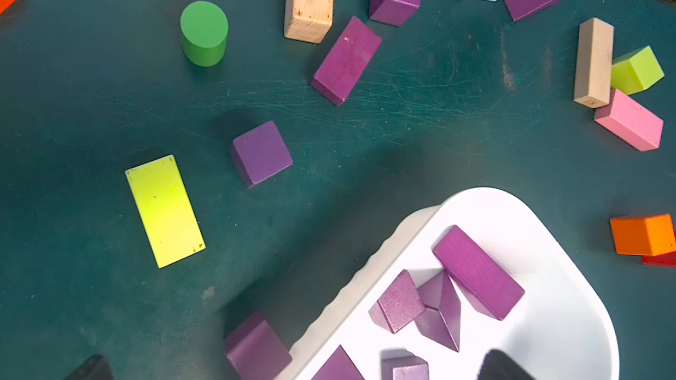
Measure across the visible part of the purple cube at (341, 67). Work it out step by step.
Real size ≈ 6.0 cm
Endpoints: (324, 95), (368, 27)
Apparent size = √((368 - 324)² + (95 - 27)²) = 81 px
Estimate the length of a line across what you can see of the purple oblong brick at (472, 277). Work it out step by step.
Real size ≈ 3.0 cm
Endpoints: (463, 288), (491, 258)
Apparent size = √((491 - 463)² + (288 - 258)²) = 41 px
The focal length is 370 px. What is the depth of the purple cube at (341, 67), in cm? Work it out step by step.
Distance = focal length × real size / apparent size = 370 × 6.0 / 81 = 27.4 cm
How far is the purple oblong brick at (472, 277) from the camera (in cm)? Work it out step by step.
Distance = focal length × real size / apparent size = 370 × 3.0 / 41 = 27.1 cm
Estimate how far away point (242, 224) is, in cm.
25.0
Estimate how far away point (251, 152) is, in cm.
22.7
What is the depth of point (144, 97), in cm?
24.5
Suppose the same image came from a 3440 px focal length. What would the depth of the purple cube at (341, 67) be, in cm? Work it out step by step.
Distance = focal length × real size / apparent size = 3440 × 6.0 / 81 = 254.8 cm
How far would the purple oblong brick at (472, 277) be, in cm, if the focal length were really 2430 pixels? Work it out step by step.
Distance = focal length × real size / apparent size = 2430 × 3.0 / 41 = 177.8 cm
